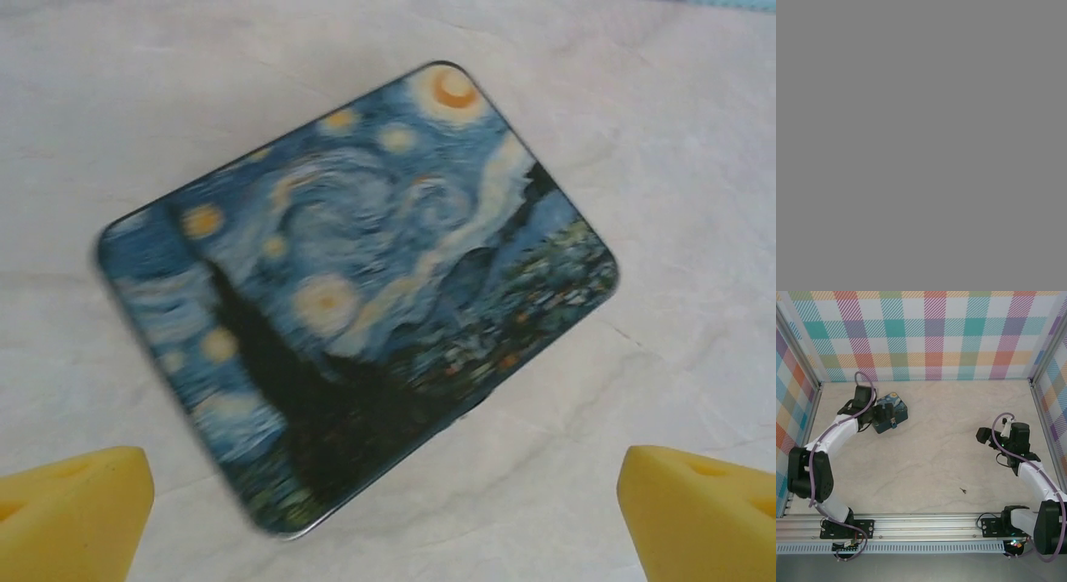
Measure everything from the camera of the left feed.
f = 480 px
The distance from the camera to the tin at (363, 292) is eighteen centimetres.
